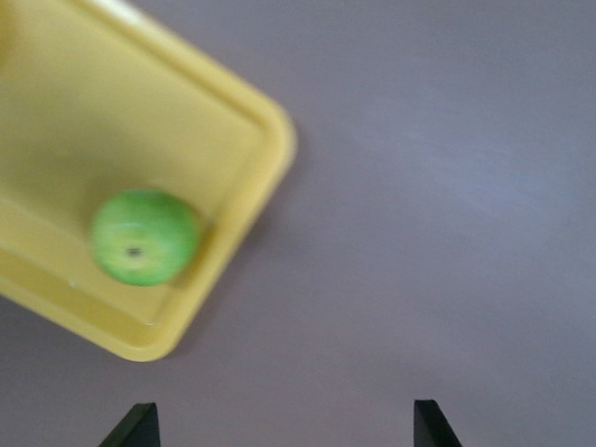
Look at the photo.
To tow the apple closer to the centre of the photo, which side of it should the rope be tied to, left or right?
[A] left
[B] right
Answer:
B
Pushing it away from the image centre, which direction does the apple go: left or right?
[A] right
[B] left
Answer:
B
